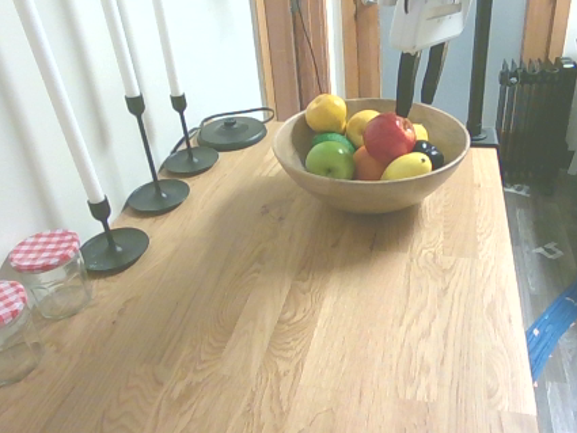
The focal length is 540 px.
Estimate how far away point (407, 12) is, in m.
0.658
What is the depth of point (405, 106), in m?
0.754
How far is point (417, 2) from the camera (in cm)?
65.1
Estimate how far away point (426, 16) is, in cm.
67.8
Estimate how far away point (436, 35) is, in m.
0.726
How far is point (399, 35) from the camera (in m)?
0.670
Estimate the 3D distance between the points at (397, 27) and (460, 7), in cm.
16.7
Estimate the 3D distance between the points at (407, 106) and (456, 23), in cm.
14.8
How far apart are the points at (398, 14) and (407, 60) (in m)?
0.073
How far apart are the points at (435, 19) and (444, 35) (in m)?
0.057
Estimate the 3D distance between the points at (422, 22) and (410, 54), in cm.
5.0
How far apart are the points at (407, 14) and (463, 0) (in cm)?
16.8
